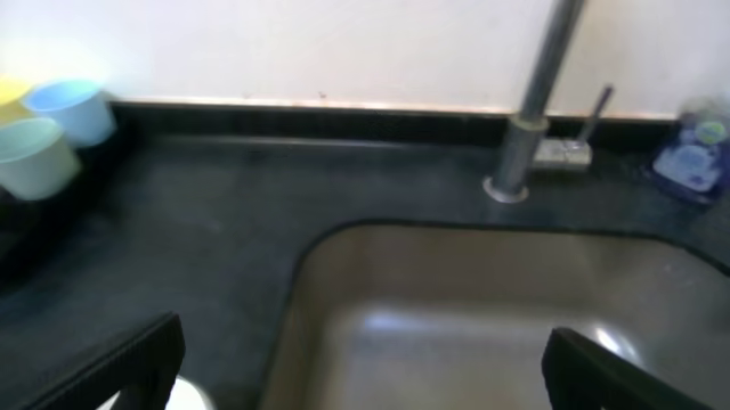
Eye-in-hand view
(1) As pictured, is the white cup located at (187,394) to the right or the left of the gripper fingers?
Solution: left
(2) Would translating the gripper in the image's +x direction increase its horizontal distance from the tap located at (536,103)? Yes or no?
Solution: no
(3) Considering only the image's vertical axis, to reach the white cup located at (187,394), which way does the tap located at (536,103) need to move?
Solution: down
